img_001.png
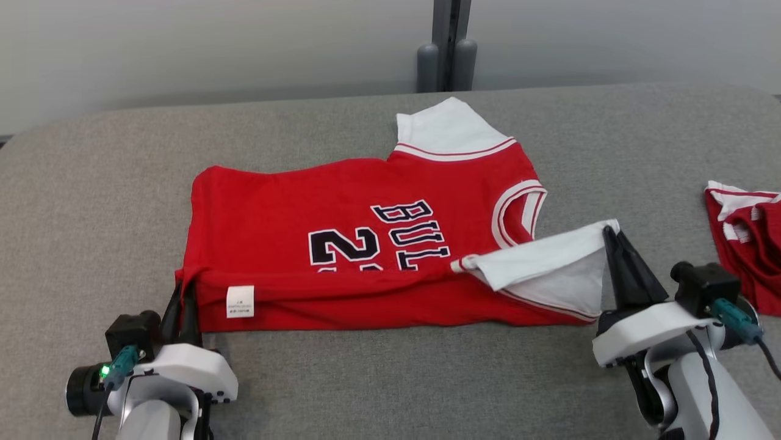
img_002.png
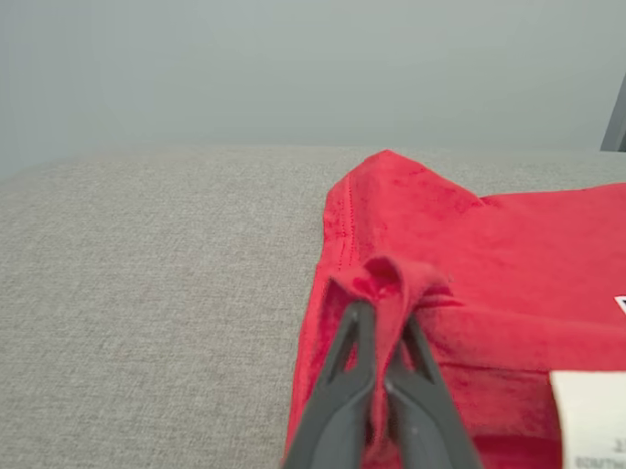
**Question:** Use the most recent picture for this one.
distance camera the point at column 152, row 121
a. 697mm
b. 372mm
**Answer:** a. 697mm

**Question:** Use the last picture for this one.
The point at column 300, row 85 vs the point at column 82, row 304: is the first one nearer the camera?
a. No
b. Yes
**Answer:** a. No

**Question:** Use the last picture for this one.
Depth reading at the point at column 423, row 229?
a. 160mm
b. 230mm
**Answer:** b. 230mm

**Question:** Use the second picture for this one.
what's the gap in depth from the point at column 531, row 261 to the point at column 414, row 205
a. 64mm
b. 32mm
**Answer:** b. 32mm

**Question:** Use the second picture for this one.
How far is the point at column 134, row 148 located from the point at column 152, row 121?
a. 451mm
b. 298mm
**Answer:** b. 298mm

